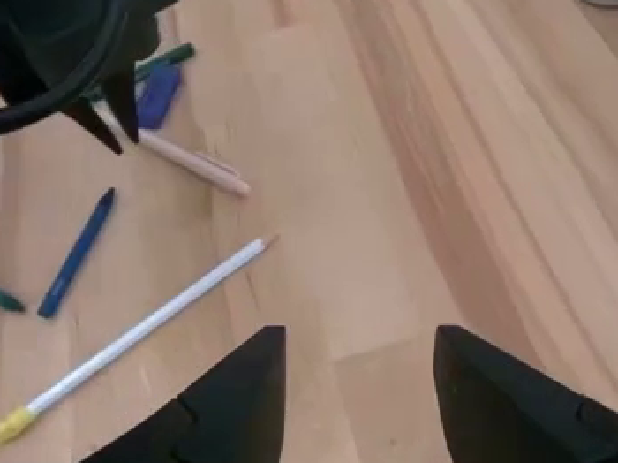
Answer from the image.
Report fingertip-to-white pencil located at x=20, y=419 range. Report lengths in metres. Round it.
0.26m
